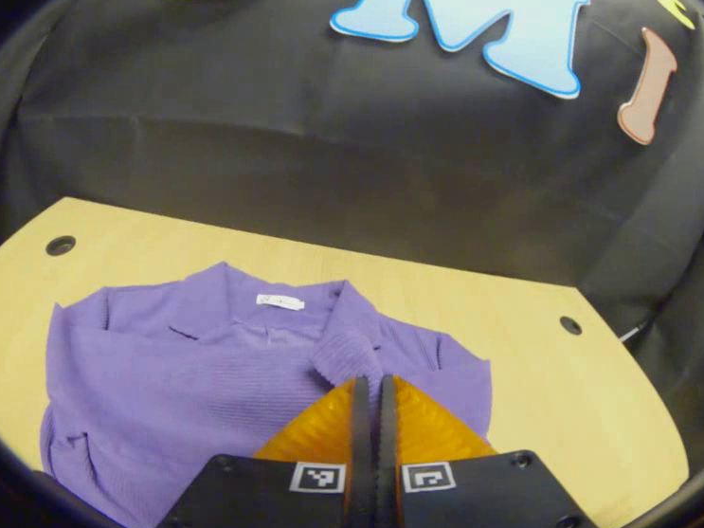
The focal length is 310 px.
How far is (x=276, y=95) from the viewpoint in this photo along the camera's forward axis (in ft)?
1.130

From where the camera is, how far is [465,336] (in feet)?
1.199

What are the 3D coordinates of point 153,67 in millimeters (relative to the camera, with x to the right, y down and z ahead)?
(-336, -353, 311)

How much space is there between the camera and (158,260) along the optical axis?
1.194 feet

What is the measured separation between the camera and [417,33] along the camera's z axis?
284mm

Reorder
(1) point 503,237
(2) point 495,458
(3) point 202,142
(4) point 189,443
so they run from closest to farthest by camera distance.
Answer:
(2) point 495,458 < (4) point 189,443 < (3) point 202,142 < (1) point 503,237

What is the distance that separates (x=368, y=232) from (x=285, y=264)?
0.142 m

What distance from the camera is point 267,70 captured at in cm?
32.0

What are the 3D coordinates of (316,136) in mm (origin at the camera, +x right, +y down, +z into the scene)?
(-51, -200, 384)

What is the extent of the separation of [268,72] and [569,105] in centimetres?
44.9

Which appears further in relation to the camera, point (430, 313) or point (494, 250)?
point (494, 250)

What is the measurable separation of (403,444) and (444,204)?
0.410 m

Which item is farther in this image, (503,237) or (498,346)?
(503,237)

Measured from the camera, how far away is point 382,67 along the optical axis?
0.319 metres

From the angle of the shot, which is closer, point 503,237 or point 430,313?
point 430,313

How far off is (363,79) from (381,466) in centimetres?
43.2

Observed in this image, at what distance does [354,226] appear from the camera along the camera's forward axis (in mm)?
471

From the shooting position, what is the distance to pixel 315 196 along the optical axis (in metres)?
0.444

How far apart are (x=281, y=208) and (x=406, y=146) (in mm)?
216

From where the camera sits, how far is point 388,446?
8.5cm

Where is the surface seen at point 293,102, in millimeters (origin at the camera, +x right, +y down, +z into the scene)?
(-84, -246, 352)

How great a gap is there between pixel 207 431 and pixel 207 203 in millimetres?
401

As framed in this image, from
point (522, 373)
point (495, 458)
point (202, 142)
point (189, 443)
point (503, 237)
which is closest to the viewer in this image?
point (495, 458)
